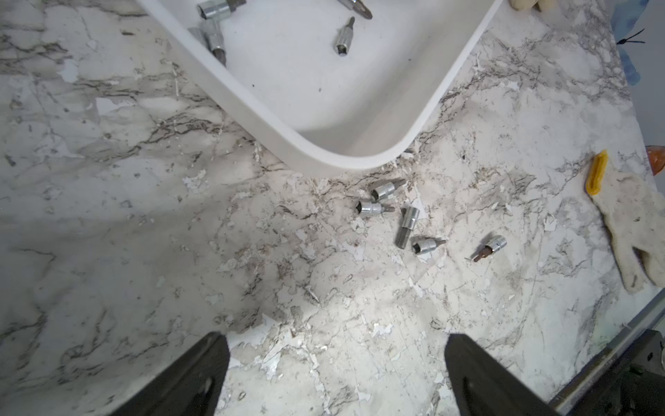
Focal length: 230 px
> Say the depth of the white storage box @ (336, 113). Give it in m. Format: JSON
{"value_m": 0.183}
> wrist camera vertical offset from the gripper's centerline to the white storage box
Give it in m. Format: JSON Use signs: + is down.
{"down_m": -0.070}
